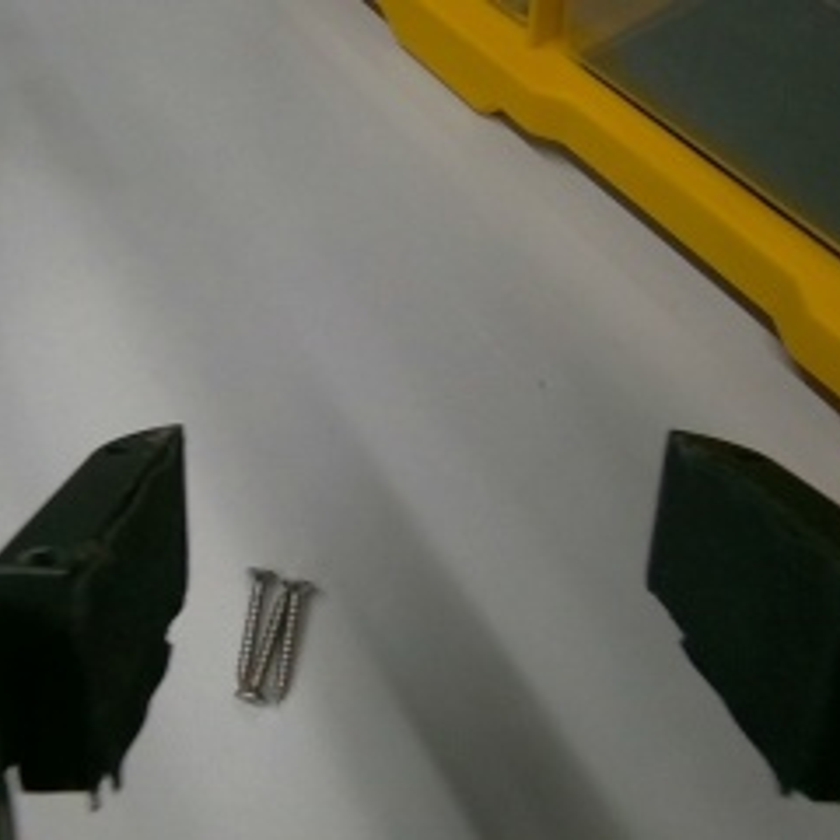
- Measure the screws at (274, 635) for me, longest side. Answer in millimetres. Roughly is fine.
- 26 mm.
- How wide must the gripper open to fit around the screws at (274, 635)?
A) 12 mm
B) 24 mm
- A)
